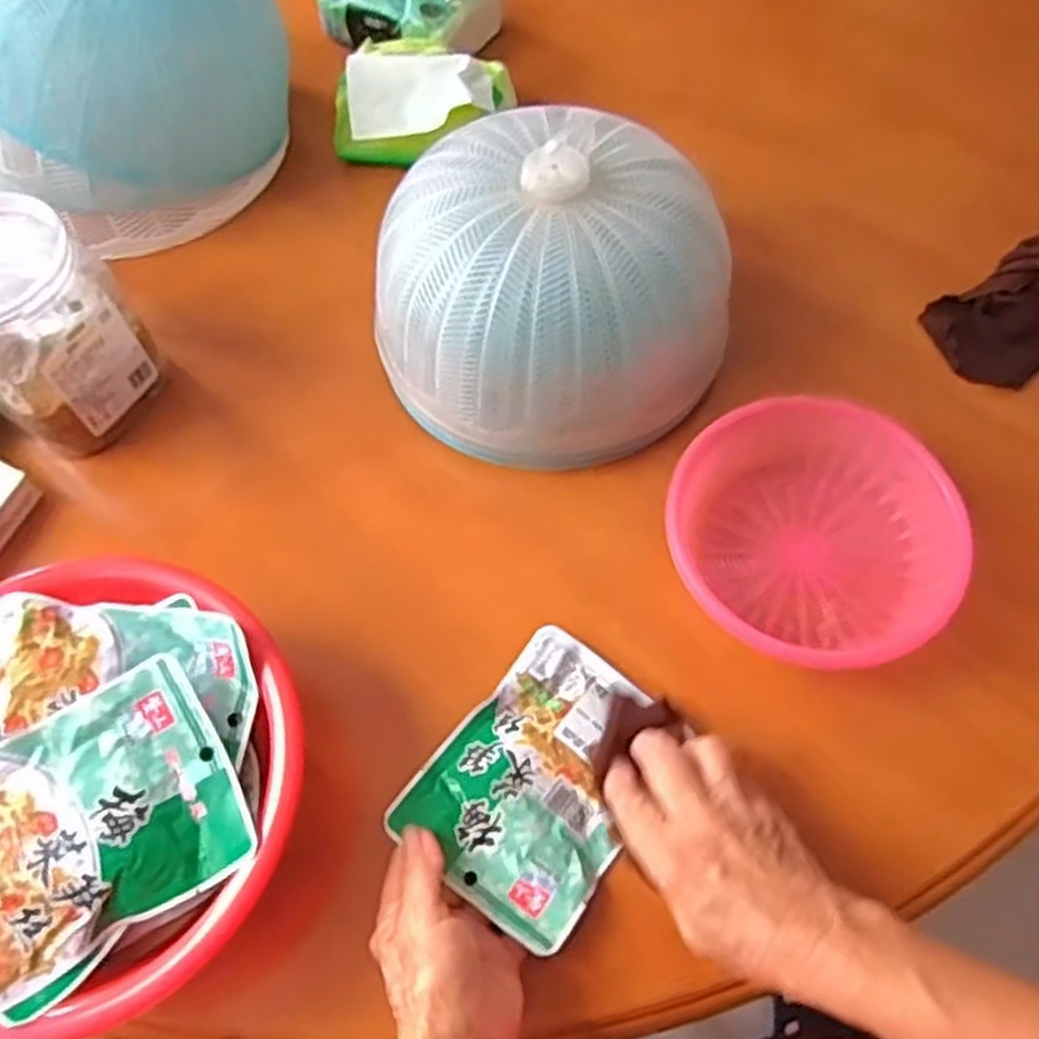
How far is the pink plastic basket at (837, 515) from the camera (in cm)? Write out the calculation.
Endpoints: (666, 531), (973, 533)
True span ≈ 18.7 cm
Apparent span = √((973 - 666)² + (533 - 531)²) = 307 px
Focal length ≈ 870 px
Distance from the camera = focal length × true span / apparent span = 870 × 18.7 / 307 = 53.0 cm
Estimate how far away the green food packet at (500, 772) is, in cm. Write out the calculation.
Endpoints: (635, 686), (458, 897)
True span ≈ 15.3 cm
Apparent span = √((635 - 458)² + (897 - 686)²) = 275 px
Distance from the camera = focal length × true span / apparent span = 870 × 15.3 / 275 = 48.4 cm
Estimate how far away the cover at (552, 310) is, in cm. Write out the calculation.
Endpoints: (552, 105), (552, 469)
True span ≈ 23.9 cm
Apparent span = 469 - 105 = 364 px
Distance from the camera = focal length × true span / apparent span = 870 × 23.9 / 364 = 57.1 cm
